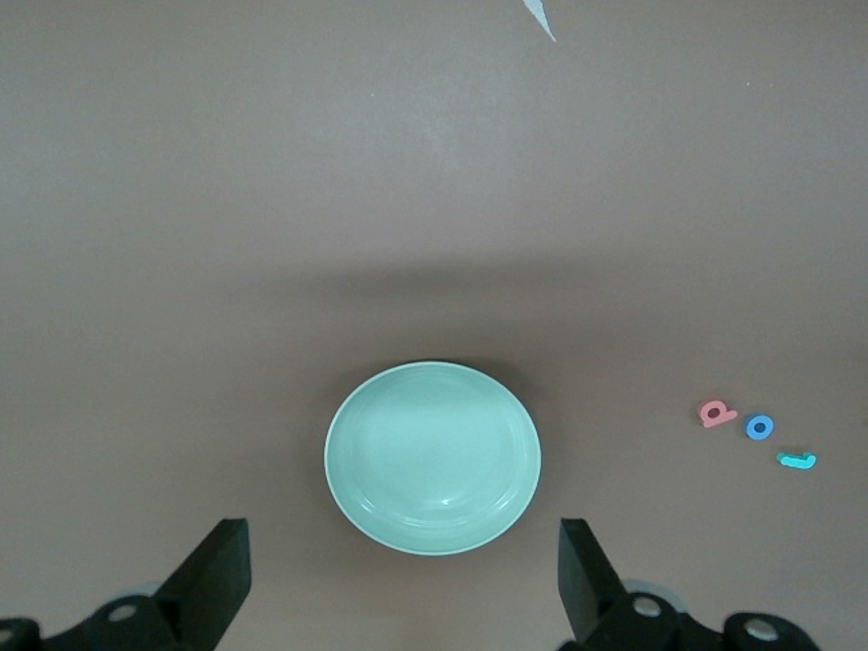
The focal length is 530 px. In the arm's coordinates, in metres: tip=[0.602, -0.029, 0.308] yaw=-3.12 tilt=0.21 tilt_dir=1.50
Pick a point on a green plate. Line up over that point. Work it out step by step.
Green plate: at (431, 446)
Going straight down, the gripper lands at: (432, 298)
Gap right in the picture: about -0.003 m
Gap up in the picture: about -0.144 m
Picture right, in the arm's axes = (cos(yaw), sin(yaw)) = (cos(-3.12), sin(-3.12)) = (-1.000, -0.022)
Picture up, in the arm's axes = (-sin(yaw), cos(yaw)) = (0.022, -1.000)
Move = gap right * picture right + gap up * picture up = -0.003 * (-1.000, -0.022) + (-0.144) * (0.022, -1.000) = (0.000, 0.144) m
Goal = tip + move = (0.602, -0.029) + (0.000, 0.144) = (0.602, 0.115) m
Length of the move = sqrt(0.000^2 + 0.144^2) = 0.144 m
Already lined up (within 0.02 m)? 0.144 >= 0.02, so no
